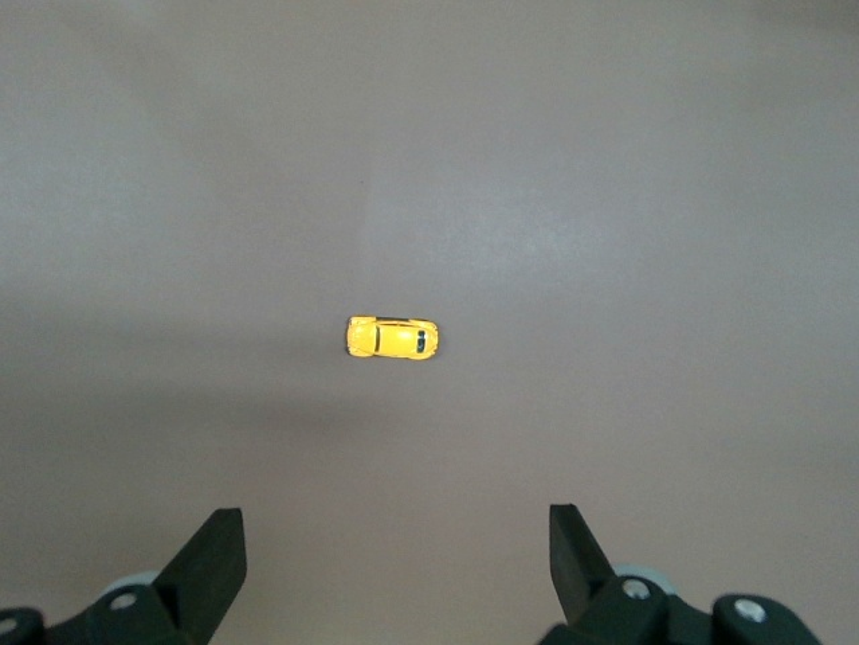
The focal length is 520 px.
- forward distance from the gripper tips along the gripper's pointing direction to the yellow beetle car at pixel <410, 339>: 42.3 cm
